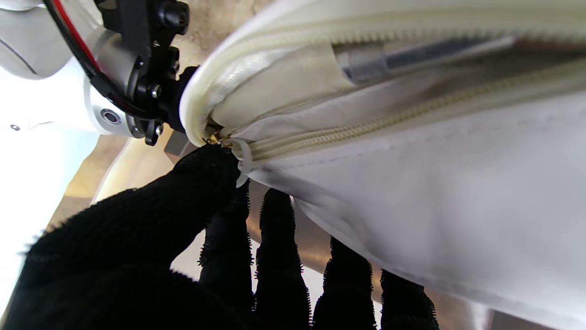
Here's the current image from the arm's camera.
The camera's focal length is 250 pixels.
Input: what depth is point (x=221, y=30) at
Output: 26.2 cm
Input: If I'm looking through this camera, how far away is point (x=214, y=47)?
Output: 29.9 cm
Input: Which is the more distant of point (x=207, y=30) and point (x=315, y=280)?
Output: point (x=315, y=280)
